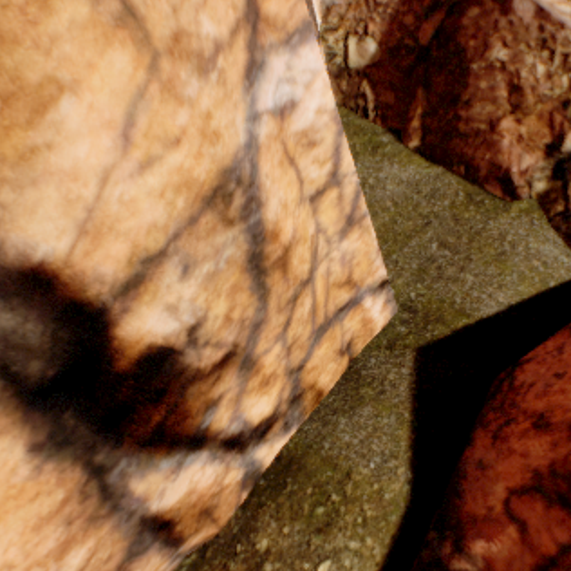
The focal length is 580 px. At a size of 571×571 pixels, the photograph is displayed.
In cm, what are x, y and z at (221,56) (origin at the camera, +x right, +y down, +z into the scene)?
(-46, -175, 486)

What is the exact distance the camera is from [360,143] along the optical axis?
39.2 feet

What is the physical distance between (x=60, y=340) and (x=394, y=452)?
4.73 meters

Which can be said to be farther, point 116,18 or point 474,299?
point 474,299

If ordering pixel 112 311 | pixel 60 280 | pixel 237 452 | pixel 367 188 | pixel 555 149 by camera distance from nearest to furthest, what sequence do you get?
pixel 60 280
pixel 112 311
pixel 237 452
pixel 555 149
pixel 367 188

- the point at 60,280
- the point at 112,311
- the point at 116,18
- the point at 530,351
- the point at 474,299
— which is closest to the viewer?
the point at 116,18

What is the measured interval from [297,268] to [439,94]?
6.36m

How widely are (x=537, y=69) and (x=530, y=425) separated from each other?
22.5ft

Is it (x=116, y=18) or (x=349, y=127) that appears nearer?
(x=116, y=18)

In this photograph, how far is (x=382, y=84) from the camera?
1240cm

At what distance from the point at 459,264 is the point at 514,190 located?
5.91ft

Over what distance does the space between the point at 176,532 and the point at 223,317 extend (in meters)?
2.77

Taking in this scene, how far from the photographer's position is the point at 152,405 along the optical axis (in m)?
5.46

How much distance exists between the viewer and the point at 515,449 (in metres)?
6.33

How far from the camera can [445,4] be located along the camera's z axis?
11.9 meters

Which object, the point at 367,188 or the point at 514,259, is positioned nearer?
the point at 514,259

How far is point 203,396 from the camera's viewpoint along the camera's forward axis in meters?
6.07

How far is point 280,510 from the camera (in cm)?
729

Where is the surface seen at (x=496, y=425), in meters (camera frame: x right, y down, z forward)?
(2.68, 1.78, 6.91)

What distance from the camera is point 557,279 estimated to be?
884 centimetres

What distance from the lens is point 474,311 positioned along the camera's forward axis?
8824mm

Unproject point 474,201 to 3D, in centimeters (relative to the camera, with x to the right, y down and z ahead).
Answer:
(344, -147, 1033)

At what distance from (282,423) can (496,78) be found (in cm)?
732
